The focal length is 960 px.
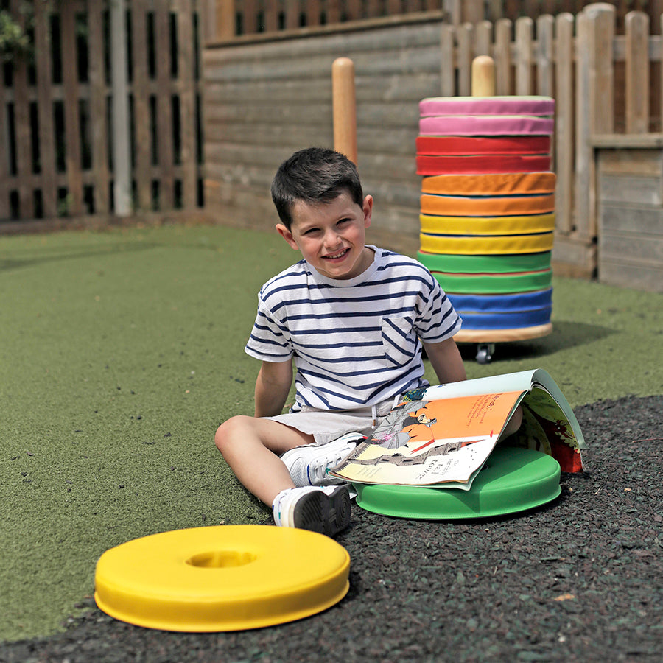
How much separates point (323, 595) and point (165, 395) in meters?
2.07

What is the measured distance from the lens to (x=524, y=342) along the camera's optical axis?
4965 millimetres

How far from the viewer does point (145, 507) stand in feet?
8.78

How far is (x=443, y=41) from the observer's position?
7.30 m

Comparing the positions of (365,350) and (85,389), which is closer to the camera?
(365,350)

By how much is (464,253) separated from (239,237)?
18.0 feet

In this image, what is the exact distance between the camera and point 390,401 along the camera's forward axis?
9.65ft

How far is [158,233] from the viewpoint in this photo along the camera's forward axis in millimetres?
10039

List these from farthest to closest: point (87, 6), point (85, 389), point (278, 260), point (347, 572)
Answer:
1. point (87, 6)
2. point (278, 260)
3. point (85, 389)
4. point (347, 572)

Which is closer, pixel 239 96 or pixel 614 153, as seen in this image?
pixel 614 153

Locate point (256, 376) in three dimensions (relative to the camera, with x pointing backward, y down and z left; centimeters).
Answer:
(-425, 20, 33)

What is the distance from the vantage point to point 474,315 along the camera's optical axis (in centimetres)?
447

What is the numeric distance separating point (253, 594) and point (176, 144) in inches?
396

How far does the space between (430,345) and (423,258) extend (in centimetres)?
163

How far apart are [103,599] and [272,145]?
27.3 feet

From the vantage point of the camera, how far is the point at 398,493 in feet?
8.29

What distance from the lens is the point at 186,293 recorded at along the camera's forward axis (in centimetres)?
654

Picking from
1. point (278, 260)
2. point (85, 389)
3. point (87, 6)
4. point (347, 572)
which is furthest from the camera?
point (87, 6)

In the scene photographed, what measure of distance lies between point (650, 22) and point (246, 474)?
29.6 ft

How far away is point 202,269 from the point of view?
25.0 feet

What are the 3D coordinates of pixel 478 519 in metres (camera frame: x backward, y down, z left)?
(-2.54, 0.50, -0.39)

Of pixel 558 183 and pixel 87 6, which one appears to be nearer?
pixel 558 183

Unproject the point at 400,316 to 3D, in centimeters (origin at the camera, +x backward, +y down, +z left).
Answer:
(-292, -5, -21)
